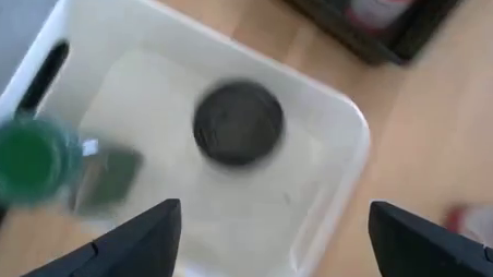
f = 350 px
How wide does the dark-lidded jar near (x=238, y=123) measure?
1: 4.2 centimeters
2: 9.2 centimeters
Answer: 1
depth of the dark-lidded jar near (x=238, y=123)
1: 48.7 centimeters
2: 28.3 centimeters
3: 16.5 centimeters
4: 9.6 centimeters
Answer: 3
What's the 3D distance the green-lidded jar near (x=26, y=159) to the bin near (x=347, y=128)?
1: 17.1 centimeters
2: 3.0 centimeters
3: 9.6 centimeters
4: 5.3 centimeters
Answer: 1
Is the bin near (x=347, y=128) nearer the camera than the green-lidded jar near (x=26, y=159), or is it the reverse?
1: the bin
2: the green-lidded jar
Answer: 2
